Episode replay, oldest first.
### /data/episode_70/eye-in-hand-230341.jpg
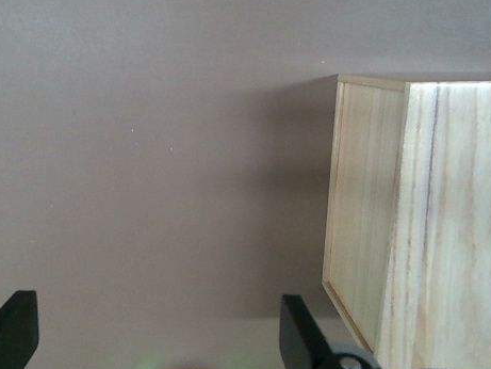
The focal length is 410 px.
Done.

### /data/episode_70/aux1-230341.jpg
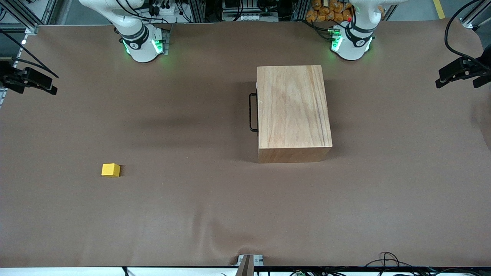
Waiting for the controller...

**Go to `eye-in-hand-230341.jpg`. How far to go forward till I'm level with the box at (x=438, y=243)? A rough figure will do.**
278 mm.

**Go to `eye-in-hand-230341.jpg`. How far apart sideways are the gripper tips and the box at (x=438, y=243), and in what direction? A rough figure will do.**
Right 284 mm.

